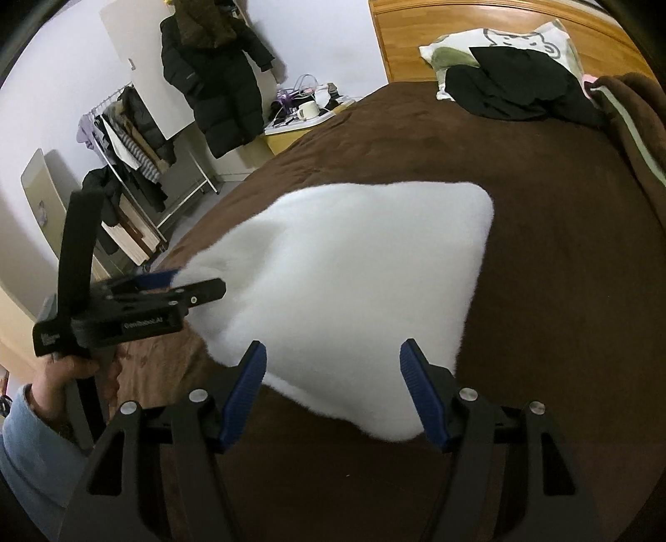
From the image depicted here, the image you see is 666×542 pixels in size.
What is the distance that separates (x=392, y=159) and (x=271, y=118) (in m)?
1.303

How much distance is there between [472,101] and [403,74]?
50.3 centimetres

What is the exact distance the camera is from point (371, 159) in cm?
47.2

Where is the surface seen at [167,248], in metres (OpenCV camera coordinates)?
(-1.167, -0.197, 1.569)

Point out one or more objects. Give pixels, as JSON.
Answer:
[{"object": "brown bed", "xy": [562, 250]}, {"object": "white garment", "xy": [354, 292]}]

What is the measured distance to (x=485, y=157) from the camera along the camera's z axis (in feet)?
1.254

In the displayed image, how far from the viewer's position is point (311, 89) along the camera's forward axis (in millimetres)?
1251

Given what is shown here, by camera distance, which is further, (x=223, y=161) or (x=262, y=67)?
(x=223, y=161)

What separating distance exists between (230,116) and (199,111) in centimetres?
18.3

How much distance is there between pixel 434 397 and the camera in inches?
2.92

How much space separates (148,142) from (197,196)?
2.276ft

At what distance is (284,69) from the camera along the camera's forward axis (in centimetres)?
126.7

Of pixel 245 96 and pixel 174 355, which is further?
pixel 245 96

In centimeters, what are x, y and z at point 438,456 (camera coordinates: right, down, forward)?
(8.5, 14.2, 15.3)

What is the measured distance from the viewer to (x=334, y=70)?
1.142m

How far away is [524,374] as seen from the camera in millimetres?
166

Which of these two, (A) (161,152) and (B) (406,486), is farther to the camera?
(A) (161,152)

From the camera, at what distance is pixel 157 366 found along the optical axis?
30.7cm
